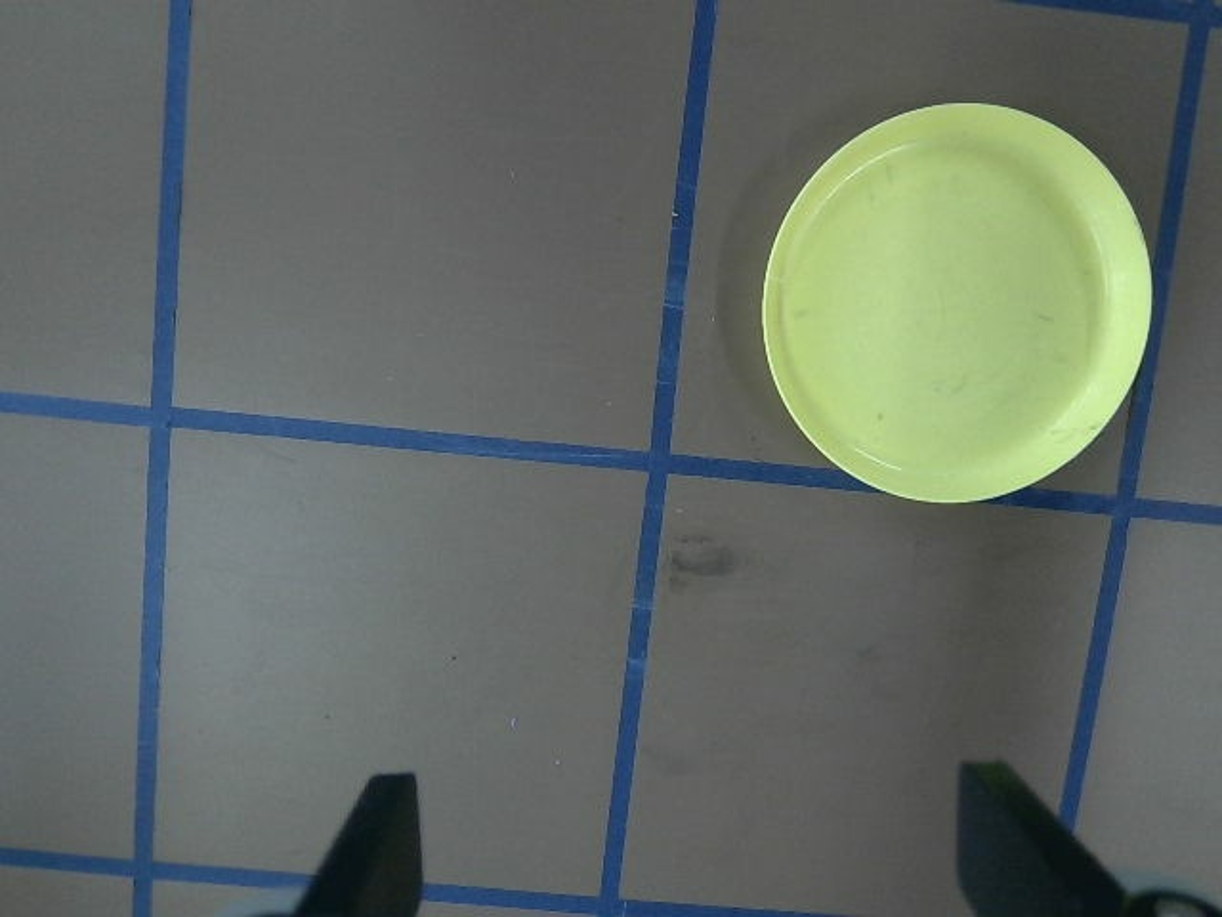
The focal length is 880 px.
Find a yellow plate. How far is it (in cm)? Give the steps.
Pixel: (957, 287)
Edge pixels: (957, 106), (957, 501)
Span in the image = 501 - 106 = 395 px
Real span: about 18.6 cm
Depth = focal length * real span / span in the image = 880 * 18.6 / 395 = 41.4 cm
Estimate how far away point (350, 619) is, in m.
0.445
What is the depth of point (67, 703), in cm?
44.7
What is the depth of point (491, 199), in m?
0.421
